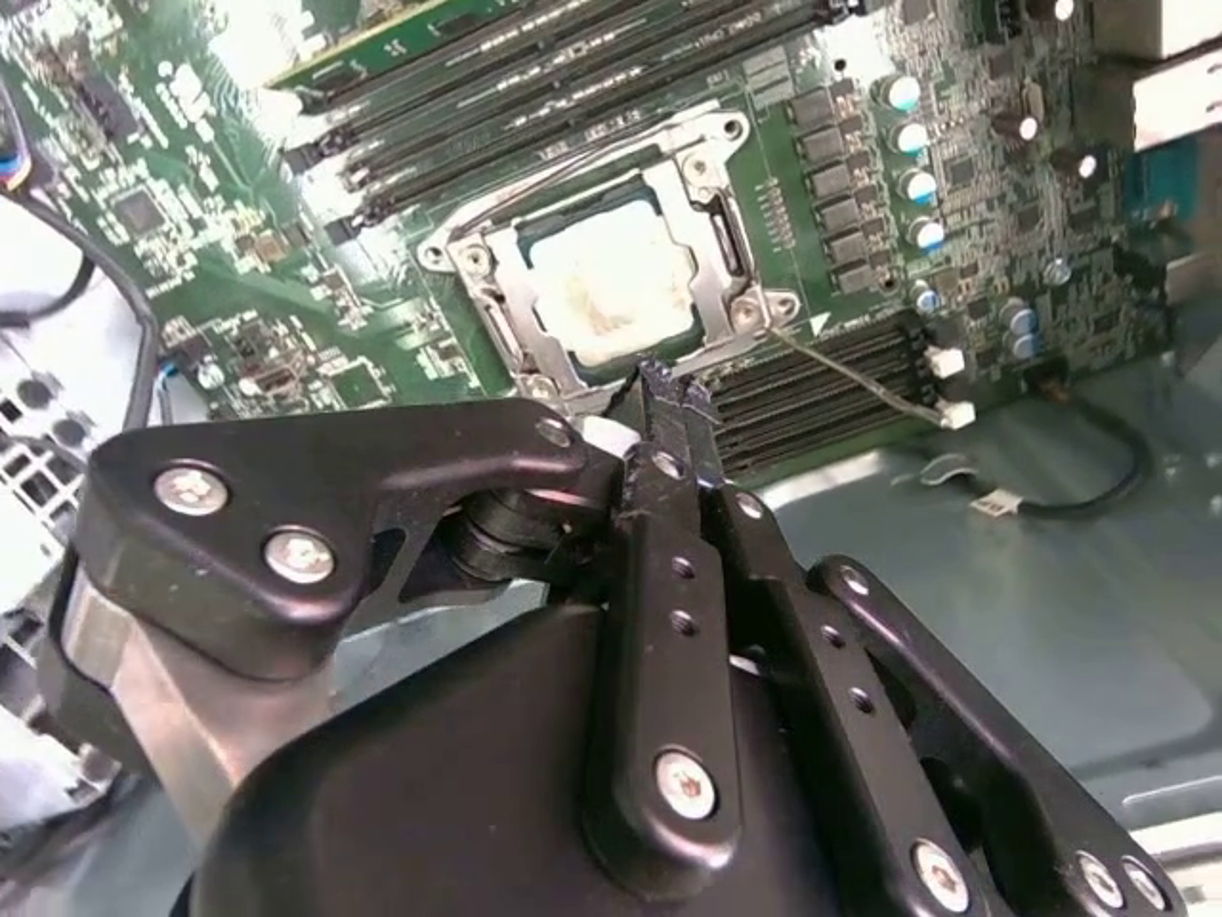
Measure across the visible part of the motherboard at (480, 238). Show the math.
Physical span ≈ 31.1 cm
Endpoints: (98, 238), (1137, 238)
Span in pixels = 1137 − 98 = 1039 px
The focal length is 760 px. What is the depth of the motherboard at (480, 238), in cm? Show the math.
Depth = focal length × physical span / span in pixels = 760 × 31.1 / 1039 = 22.7 cm
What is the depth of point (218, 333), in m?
0.240
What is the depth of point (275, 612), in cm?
6.4
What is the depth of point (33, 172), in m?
0.214
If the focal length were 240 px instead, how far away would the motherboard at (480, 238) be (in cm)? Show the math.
Depth = focal length × physical span / span in pixels = 240 × 31.1 / 1039 = 7.2 cm
